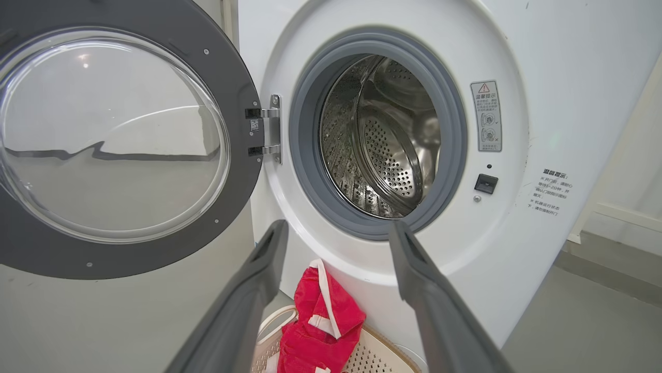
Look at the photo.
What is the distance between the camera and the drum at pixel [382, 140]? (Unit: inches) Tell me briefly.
About 32.1 inches.

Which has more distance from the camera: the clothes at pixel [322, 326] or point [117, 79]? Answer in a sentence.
The clothes at pixel [322, 326] are further.

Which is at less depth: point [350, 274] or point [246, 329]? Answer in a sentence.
That's point [246, 329].

